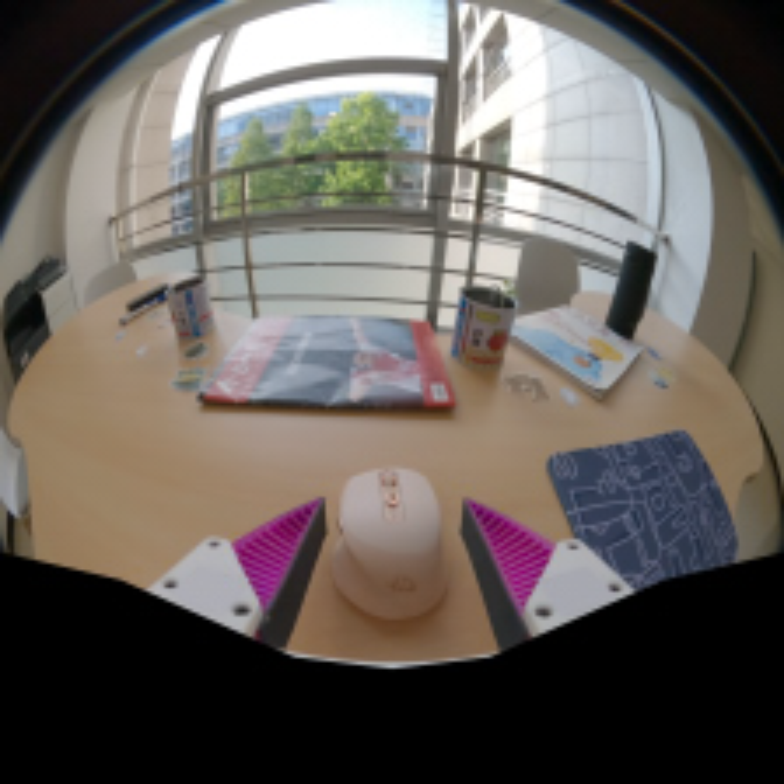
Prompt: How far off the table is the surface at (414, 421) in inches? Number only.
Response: 0.0

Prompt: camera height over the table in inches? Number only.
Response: 8.1

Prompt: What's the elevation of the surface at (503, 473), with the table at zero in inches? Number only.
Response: 0.0

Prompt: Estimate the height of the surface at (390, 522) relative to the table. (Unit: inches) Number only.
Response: 1.7

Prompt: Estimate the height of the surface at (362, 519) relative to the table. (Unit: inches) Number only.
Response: 1.7

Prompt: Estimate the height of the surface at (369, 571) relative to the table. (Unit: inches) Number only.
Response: 1.4

